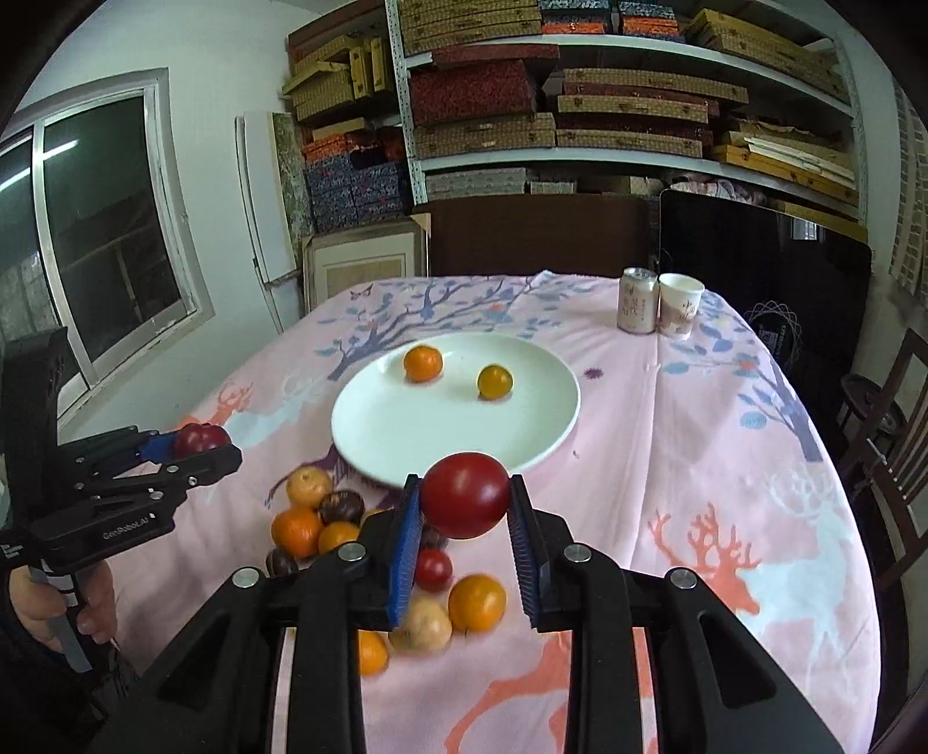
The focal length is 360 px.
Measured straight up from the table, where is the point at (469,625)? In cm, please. About 1.6 cm
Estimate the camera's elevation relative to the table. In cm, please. About 24.0 cm
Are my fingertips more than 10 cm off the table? Yep
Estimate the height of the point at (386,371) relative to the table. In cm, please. About 1.8 cm
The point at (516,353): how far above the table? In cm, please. About 2.2 cm
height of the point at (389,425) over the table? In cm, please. About 0.0 cm
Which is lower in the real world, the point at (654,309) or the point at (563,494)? The point at (563,494)
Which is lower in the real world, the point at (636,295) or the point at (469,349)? The point at (469,349)
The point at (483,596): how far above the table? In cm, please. About 2.6 cm
